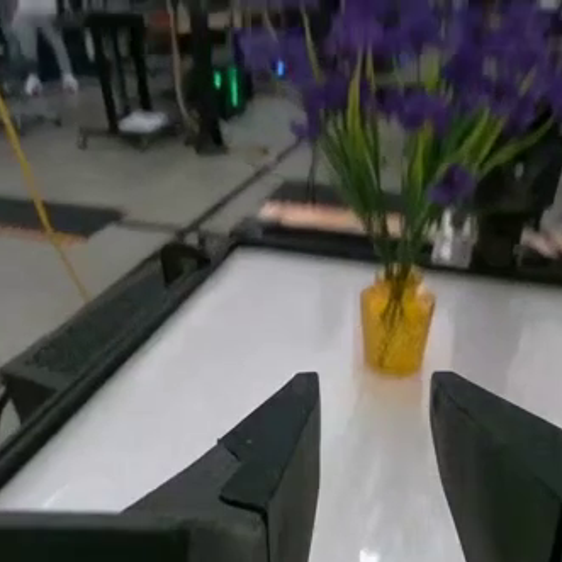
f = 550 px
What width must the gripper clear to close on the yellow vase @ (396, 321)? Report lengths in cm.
6.5 centimetres.
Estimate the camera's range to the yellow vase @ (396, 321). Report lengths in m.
0.519 metres.
